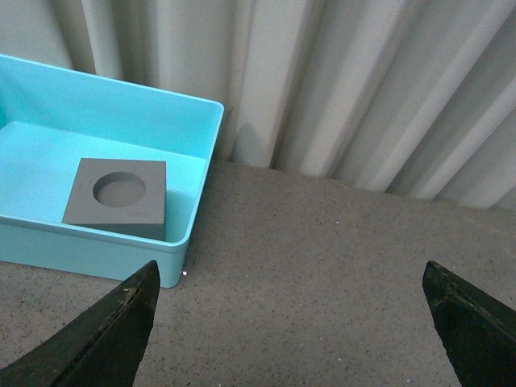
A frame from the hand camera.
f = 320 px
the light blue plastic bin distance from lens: 46.5 cm.
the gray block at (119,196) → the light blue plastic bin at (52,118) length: 23.4 cm.
